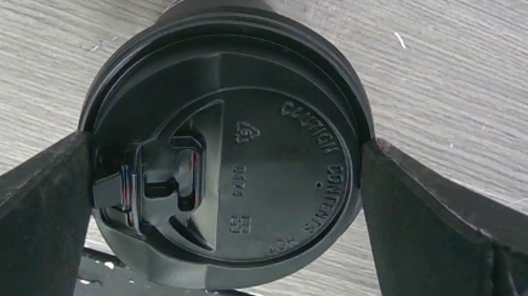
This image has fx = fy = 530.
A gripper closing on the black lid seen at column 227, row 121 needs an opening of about 7.7 centimeters.
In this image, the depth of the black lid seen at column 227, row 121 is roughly 13.9 centimeters.
